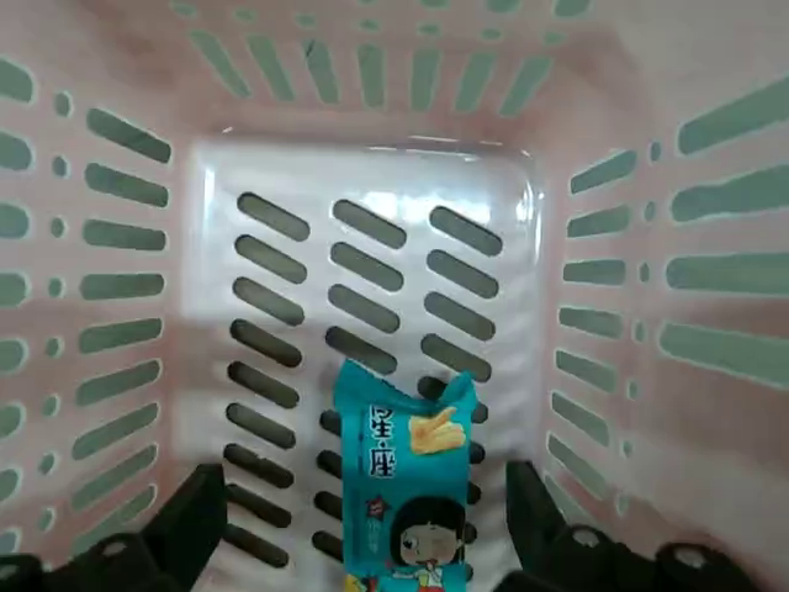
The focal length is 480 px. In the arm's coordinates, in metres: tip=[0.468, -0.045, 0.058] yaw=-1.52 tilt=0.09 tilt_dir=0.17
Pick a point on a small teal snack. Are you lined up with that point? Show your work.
Small teal snack: pixel (406, 482)
Where the gripper would land: (372, 449)
Gap right in the picture ≈ 0.012 m
Gap up in the picture ≈ -0.012 m
Picture right, in the arm's axes = (cos(yaw), sin(yaw)) = (cos(-1.52), sin(-1.52)) = (0.051, -0.999)
Picture up, in the arm's axes = (-sin(yaw), cos(yaw)) = (0.999, 0.051)
Move = gap right * picture right + gap up * picture up = 0.012 * (0.051, -0.999) + (-0.012) * (0.999, 0.051) = (-0.011, -0.013) m
Goal = tip + move = (0.468, -0.045) + (-0.011, -0.013) = (0.457, -0.058) m
Distance to move = sqrt((-0.011)^2 + (-0.013)^2) = 0.017 m
Lined up (within 0.02 m)? 0.017 < 0.02, so yes
